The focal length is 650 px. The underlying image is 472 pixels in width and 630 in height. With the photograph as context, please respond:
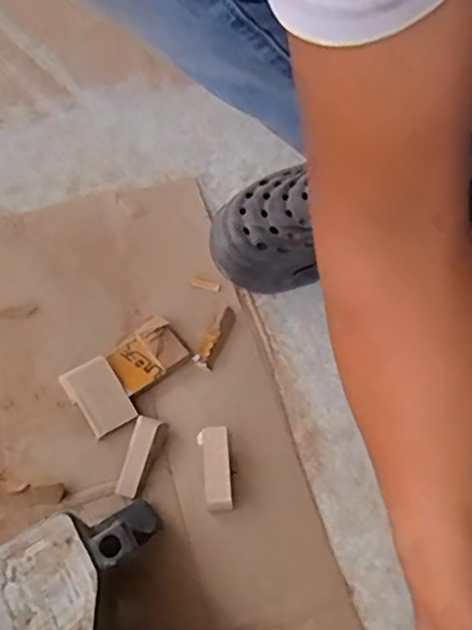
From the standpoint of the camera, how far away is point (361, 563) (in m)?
0.504

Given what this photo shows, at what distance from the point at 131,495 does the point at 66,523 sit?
89mm

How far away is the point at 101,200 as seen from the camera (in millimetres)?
703

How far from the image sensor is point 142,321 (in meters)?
0.624

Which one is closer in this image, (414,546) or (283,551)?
(414,546)

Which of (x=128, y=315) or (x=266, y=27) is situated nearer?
(x=266, y=27)

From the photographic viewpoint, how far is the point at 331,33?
0.263 metres

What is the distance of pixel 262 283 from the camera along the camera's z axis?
2.079ft

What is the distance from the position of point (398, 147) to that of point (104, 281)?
0.400 metres

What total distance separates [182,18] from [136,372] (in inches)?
12.66

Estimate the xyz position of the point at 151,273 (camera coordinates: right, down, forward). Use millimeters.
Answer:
(-85, -42, 654)

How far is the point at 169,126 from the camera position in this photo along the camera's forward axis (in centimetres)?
76.1

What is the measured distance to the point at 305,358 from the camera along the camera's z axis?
1.981 feet

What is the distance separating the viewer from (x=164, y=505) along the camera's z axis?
0.528 metres

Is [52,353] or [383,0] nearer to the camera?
[383,0]

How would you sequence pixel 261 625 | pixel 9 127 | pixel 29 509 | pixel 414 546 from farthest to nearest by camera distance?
pixel 9 127 → pixel 29 509 → pixel 261 625 → pixel 414 546

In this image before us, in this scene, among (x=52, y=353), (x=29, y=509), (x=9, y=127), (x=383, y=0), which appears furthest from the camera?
(x=9, y=127)

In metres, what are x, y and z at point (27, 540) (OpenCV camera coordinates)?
(-0.144, 0.156, 0.440)

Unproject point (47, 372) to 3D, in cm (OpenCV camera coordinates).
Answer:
(-17.4, 5.3, 59.6)

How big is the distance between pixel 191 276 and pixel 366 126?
36.8 cm

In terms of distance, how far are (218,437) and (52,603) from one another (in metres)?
0.183

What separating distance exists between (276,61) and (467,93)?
5.24 inches

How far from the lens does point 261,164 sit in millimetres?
740
